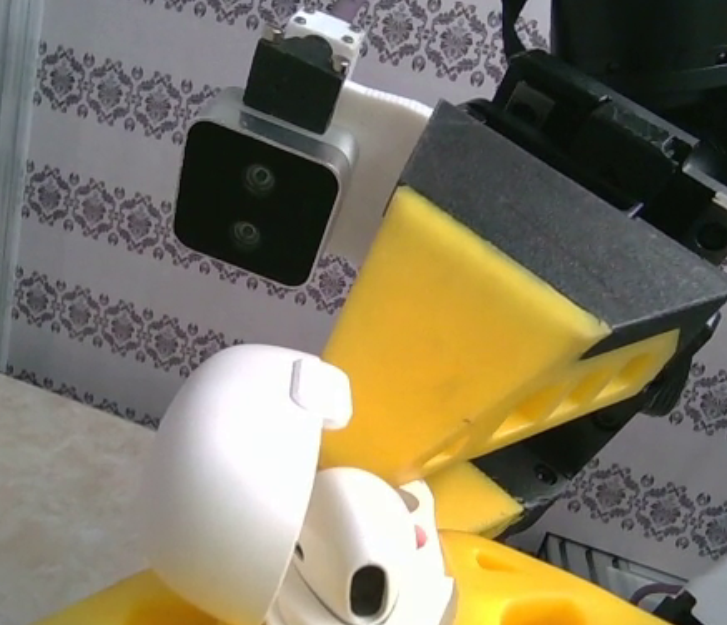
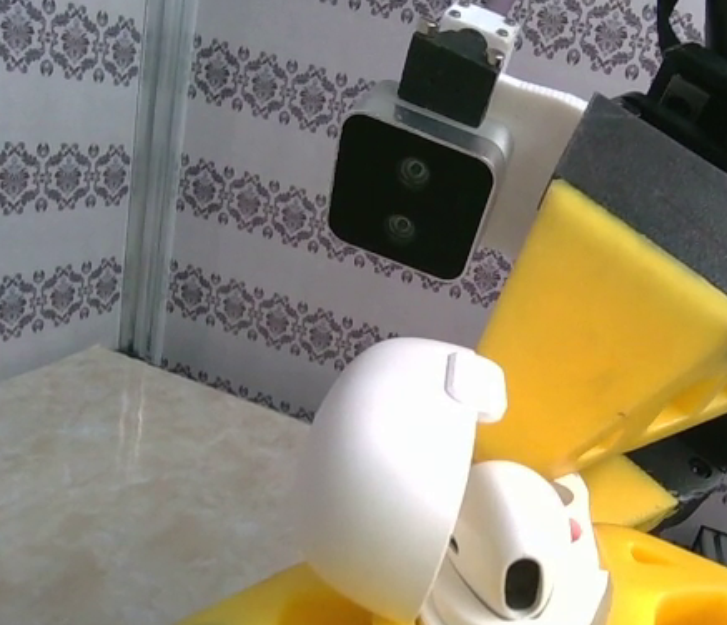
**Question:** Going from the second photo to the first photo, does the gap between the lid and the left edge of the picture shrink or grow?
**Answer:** shrink

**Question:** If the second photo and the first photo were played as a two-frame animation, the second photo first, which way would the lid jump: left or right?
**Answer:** left

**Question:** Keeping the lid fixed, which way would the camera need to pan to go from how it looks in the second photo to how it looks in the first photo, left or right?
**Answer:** right

